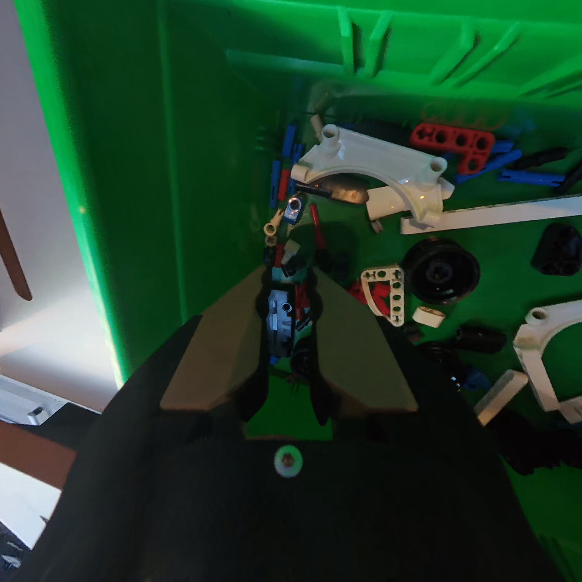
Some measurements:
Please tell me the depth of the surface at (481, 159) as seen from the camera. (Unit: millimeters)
101 millimeters.

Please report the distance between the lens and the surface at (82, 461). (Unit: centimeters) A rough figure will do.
5 centimeters from the camera.

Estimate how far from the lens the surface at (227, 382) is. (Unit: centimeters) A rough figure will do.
Approximately 7 centimeters.

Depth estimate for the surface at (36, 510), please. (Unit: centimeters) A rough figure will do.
33 centimeters, roughly.

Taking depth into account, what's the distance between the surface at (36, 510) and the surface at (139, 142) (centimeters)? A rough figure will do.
Just about 52 centimeters.

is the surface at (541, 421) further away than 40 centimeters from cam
No

